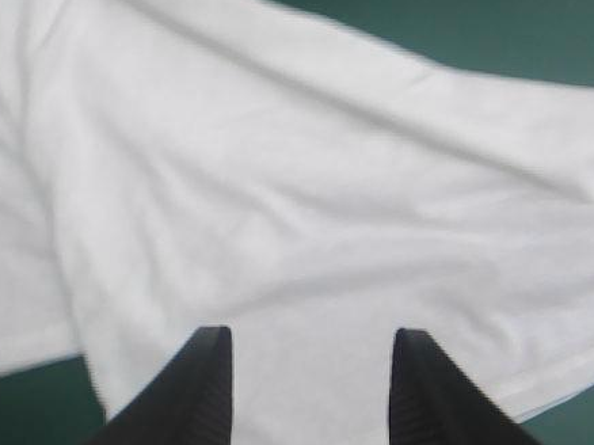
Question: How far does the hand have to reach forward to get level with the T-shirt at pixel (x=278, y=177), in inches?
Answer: 9.6 inches

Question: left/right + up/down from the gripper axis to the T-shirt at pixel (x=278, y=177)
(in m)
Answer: 0.016 metres to the left, 0.045 metres down

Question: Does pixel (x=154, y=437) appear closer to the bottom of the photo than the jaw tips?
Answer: yes

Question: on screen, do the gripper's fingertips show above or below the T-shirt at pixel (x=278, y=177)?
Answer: below

